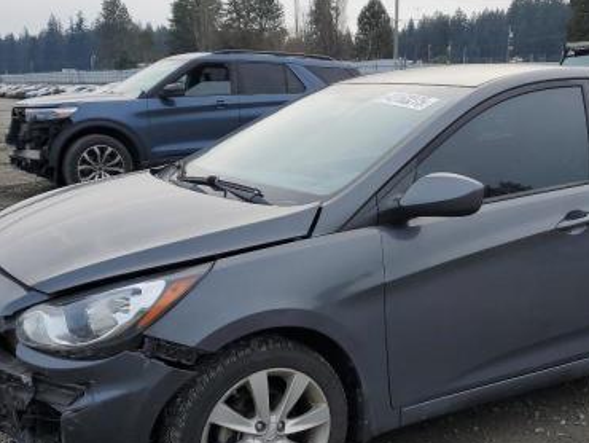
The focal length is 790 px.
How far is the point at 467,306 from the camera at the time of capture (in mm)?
3132

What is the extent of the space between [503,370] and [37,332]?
1.86 meters

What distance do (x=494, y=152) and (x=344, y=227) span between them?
0.84 metres

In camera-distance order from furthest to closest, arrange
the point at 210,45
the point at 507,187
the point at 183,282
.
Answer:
the point at 210,45 → the point at 507,187 → the point at 183,282

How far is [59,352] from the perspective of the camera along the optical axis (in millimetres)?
2633

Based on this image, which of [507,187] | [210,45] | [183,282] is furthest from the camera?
[210,45]

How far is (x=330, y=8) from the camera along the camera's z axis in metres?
68.5

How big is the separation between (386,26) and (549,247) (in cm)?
7540

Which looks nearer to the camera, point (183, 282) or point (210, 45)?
point (183, 282)

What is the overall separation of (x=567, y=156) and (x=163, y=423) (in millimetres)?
2109

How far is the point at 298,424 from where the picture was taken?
9.38 feet

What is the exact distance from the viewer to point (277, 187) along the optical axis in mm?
3354

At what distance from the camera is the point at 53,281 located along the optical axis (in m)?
2.78

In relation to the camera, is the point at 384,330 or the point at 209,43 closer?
the point at 384,330

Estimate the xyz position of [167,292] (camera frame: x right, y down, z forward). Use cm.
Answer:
(-42, 24, 268)

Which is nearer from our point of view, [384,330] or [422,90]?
[384,330]

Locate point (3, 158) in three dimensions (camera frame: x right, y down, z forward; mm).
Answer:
(-5484, -1170, 15617)

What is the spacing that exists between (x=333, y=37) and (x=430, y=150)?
65816 millimetres

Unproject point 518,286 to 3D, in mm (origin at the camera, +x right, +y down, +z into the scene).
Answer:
(935, 269, 3248)

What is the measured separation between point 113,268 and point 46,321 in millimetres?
278

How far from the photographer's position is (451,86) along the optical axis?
3.55m

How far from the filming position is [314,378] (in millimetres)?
2852

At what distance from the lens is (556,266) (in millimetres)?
3344
